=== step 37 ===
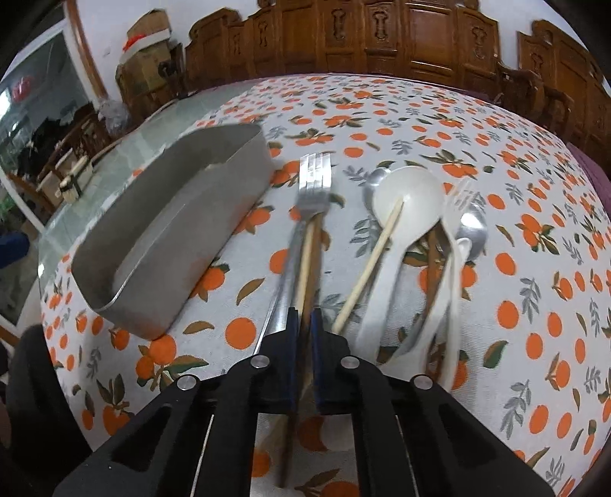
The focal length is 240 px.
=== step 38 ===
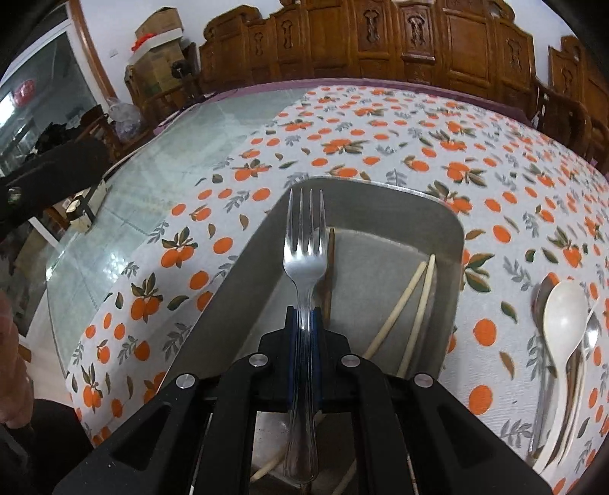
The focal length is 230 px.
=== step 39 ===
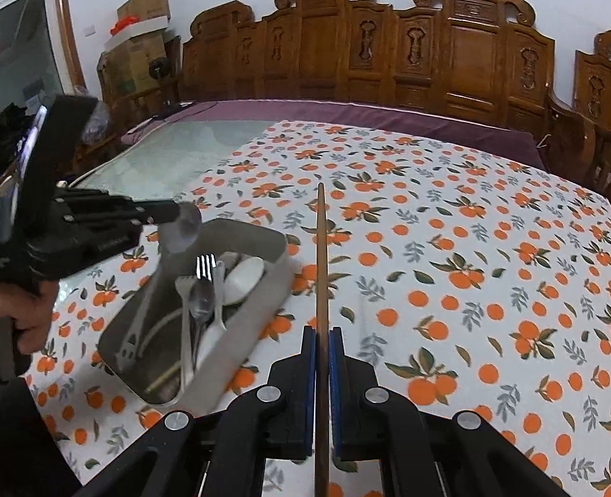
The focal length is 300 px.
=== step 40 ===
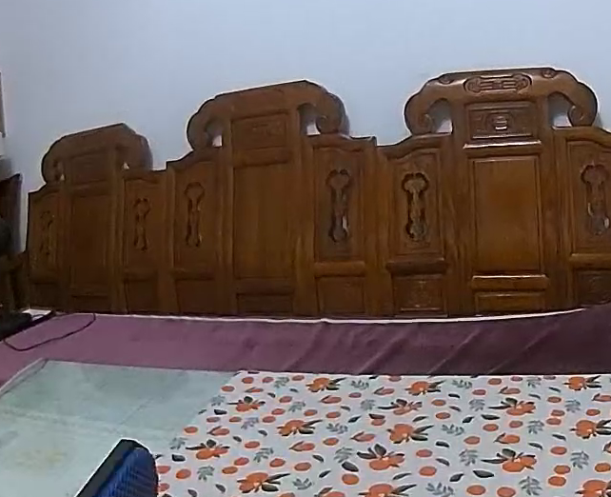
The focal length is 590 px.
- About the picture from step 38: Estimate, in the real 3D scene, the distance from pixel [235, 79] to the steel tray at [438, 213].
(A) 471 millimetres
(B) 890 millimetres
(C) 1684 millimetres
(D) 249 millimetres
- C
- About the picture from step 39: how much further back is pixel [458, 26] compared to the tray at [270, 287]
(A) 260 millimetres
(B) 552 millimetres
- B
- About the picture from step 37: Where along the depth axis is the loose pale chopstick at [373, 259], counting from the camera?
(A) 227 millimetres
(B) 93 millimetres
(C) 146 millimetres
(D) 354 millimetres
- C
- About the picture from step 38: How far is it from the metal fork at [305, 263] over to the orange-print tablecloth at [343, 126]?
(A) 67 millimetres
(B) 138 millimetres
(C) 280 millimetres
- C
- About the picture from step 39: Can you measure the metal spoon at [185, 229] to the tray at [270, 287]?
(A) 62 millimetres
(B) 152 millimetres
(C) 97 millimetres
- C
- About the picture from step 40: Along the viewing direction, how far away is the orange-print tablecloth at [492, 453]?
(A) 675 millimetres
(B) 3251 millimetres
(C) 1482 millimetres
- A
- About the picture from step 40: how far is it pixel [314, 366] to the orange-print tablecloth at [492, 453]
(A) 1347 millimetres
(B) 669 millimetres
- B
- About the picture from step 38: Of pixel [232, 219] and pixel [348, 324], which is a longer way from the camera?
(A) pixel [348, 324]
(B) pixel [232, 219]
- B
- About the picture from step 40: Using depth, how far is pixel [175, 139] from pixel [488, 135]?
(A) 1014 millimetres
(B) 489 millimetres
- A
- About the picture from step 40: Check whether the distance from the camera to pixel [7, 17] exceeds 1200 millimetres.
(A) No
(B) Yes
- B
